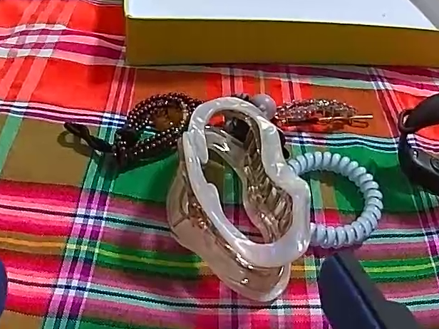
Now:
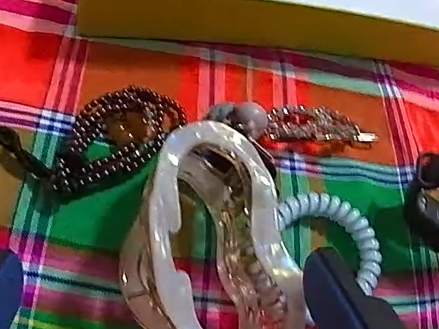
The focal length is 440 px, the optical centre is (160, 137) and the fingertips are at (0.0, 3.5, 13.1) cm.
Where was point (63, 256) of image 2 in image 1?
[123, 205]
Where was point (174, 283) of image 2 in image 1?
[206, 190]
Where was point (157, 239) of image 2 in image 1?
[191, 163]
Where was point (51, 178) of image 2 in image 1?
[112, 149]
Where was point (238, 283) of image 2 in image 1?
[260, 213]
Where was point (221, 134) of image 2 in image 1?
[236, 103]
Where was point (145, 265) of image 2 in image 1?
[185, 196]
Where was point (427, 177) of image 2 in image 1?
[410, 123]
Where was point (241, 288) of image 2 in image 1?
[263, 217]
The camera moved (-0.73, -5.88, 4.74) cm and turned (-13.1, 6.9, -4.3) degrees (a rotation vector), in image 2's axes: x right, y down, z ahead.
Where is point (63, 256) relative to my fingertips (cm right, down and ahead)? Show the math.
In image 1: (123, 205)
Lens distortion: small
Corrected for the turn = (123, 205) rotated by (13.1, -6.9, 4.3) degrees = (68, 99)
Parallax in y = 99 − 256 = -157 px
Pixels from centre = 99 − 137 = -38 px
Depth = (focal length × move down − pixels from centre × move ahead) ÷ parallax = (440 × (-5.88) − (-38) × 4.74) ÷ (-157) = (-2587.2 − (-180.12)) ÷ (-157) = -2407.08 ÷ (-157) = 15.3 cm
Right of the camera ≈ -3.5 cm
Down from the camera ≈ 4.4 cm
Offset = (right, down, depth) − fingertips = (-3.5, 4.4, 15.3) − (0.0, 3.5, 13.1) = (-3.5, 0.9, 2.2) cm
Between the fingers? no
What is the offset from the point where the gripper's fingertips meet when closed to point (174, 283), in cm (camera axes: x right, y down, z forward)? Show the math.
In image 1: (206, 190)
Lens distortion: small
Corrected for the turn = (206, 190) rotated by (13.1, -6.9, 4.3) degrees = (152, 90)
Parallax in y = 90 − 283 = -193 px
Pixels from centre = 90 − 137 = -47 px
Depth = (focal length × move down − pixels from centre × move ahead) ÷ parallax = (440 × (-5.88) − (-47) × 4.74) ÷ (-193) = (-2587.2 − (-222.78)) ÷ (-193) = -2364.42 ÷ (-193) = 12.3 cm
Right of the camera ≈ 0.4 cm
Down from the camera ≈ 4.3 cm
Offset = (right, down, depth) − fingertips = (0.4, 4.3, 12.3) − (0.0, 3.5, 13.1) = (0.4, 0.8, -0.8) cm
Between the fingers? yes
